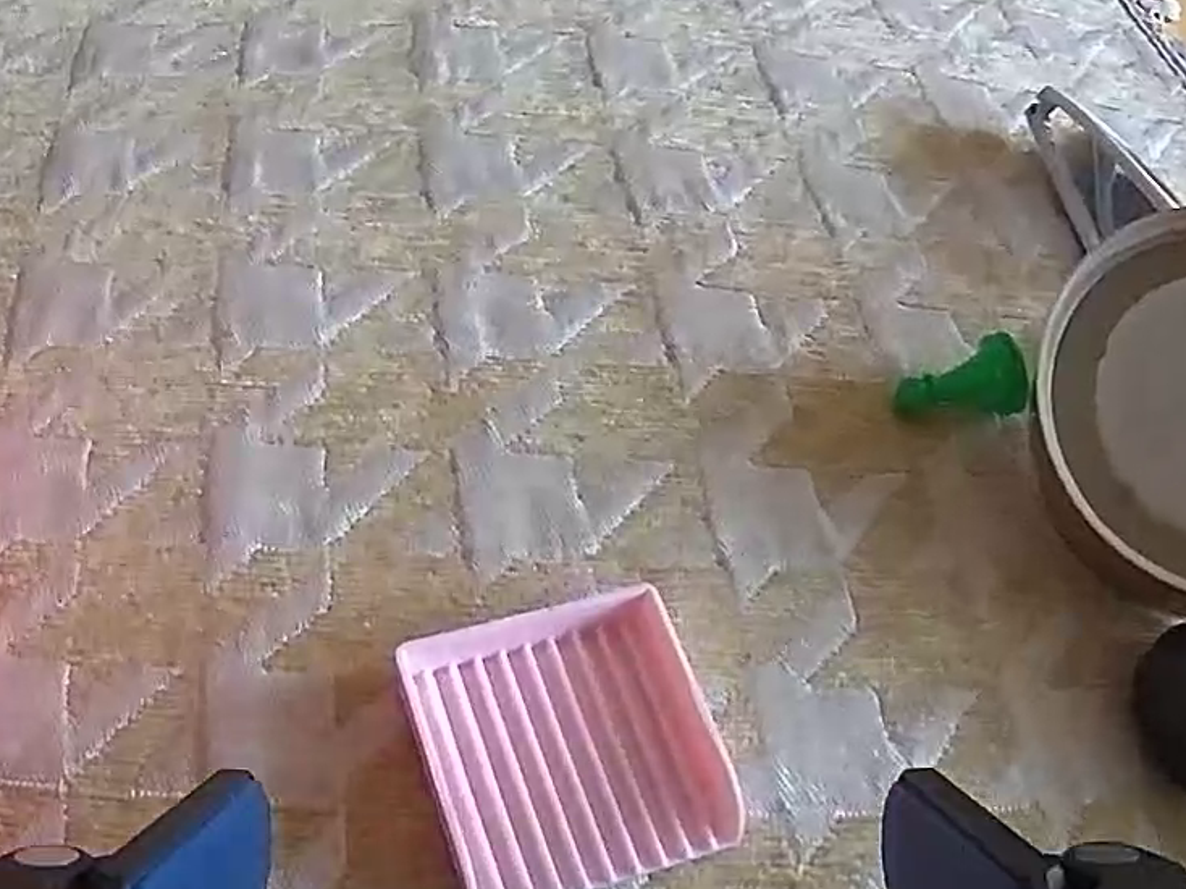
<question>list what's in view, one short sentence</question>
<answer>A pink ridged tray, a green pawn-shaped piece, part of a round pan with a handle, a dark rounded object at the right edge, a patterned cloth and two gripper fingers.</answer>
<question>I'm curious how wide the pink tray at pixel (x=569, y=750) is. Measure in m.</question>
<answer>0.043</answer>
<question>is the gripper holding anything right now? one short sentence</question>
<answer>No, the jaws are open and not gripping anything.</answer>
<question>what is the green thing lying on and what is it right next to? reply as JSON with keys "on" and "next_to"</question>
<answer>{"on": "patterned cloth", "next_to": "round pan"}</answer>
